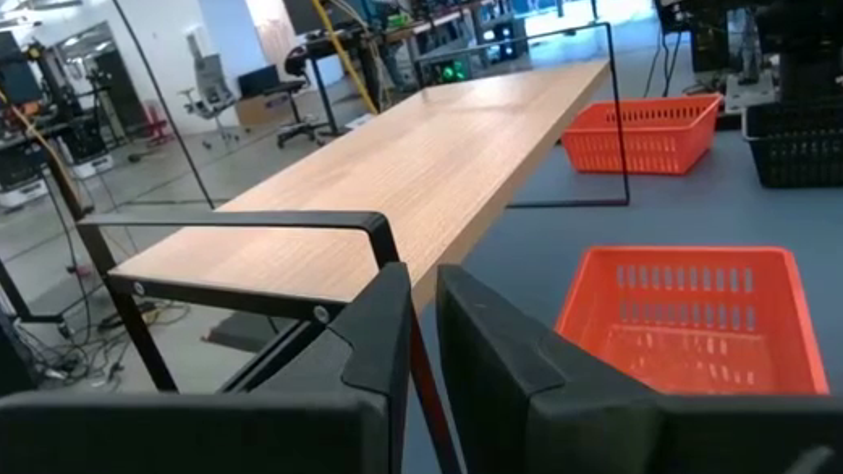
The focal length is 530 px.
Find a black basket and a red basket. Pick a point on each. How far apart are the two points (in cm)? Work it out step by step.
Black basket: at (817, 139), depth ≈ 46.0 cm
Red basket: at (688, 314), depth ≈ 34.1 cm
Offset in the image plane ≈ 22.7 cm
Depth offset = 46.0 - 34.1 = 11.9 cm
Straight-line distance = sqrt(offset in the image plane^2 + depth offset^2) = sqrt(22.7^2 + 11.9^2) = 25.6 cm
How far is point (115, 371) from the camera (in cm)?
199.3
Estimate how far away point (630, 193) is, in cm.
56.6
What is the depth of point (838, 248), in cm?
38.8
